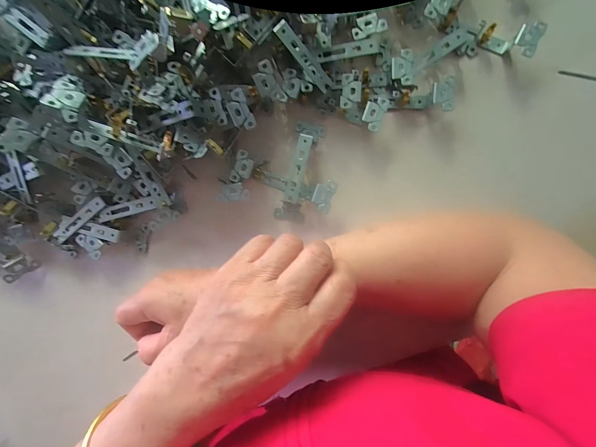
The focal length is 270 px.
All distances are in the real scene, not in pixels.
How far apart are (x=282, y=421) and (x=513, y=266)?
0.630 feet

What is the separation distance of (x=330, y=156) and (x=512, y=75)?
0.194 meters

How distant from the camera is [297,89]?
26.7 cm

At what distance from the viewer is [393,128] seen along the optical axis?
28.0cm

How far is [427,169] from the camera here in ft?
0.889

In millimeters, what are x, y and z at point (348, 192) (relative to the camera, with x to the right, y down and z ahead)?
(53, -32, 282)

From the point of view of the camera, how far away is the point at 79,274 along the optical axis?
0.326m

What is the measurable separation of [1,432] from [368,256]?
497 millimetres

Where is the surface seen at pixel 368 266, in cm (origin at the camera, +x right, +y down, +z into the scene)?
(5.6, 3.4, 21.4)

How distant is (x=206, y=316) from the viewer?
0.167 m

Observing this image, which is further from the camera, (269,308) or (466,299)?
(466,299)

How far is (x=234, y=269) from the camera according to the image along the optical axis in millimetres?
173

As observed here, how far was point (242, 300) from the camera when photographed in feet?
0.520

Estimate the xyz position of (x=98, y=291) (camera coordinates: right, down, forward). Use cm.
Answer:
(-24.2, 8.2, 32.8)

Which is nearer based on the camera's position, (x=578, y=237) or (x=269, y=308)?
(x=269, y=308)

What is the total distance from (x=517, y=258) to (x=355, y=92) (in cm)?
19.4

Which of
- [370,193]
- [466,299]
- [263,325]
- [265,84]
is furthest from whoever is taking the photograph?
[370,193]

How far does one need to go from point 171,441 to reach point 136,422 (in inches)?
0.98

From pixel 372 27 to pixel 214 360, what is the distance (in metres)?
0.308

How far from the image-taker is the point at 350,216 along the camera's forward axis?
0.280m

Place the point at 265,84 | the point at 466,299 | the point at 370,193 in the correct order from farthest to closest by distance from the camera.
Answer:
1. the point at 370,193
2. the point at 265,84
3. the point at 466,299

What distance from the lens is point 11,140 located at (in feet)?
0.809

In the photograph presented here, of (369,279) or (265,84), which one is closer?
(369,279)
